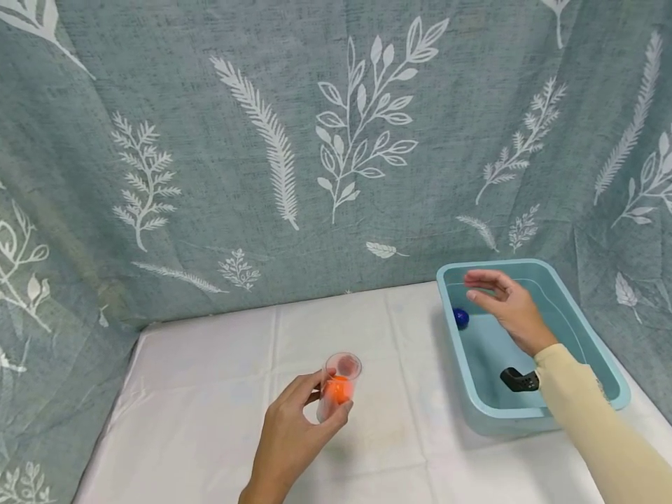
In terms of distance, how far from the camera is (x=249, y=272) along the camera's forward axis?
73.9 centimetres

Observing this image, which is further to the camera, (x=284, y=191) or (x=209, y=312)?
(x=209, y=312)

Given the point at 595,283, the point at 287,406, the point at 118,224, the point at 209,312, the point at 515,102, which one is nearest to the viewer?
the point at 287,406

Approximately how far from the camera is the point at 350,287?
2.784 ft

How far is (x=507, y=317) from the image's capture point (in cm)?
47.1

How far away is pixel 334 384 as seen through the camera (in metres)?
0.452

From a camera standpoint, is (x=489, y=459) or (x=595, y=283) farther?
(x=595, y=283)

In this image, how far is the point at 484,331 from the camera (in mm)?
720

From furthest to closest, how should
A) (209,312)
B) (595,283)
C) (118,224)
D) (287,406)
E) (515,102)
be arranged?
(209,312) > (595,283) > (118,224) > (515,102) > (287,406)

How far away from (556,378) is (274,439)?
353 mm

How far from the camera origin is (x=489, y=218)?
0.710 meters

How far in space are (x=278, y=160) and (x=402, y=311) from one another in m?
0.474

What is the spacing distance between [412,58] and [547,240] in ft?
1.907

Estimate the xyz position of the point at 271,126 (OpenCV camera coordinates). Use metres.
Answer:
(-0.092, -0.201, 0.514)

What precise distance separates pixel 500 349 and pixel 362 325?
0.303m

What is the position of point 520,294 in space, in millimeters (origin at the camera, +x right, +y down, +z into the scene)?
(278, 71, 492)

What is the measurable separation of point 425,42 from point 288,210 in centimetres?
35.4

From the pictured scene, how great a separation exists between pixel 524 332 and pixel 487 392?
251 millimetres

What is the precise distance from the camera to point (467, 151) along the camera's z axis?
583 millimetres

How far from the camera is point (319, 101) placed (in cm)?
50.1

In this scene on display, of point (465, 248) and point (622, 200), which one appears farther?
point (465, 248)

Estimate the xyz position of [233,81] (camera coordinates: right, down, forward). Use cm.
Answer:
(-13.0, -24.5, 46.6)

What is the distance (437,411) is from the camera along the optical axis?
62.2cm
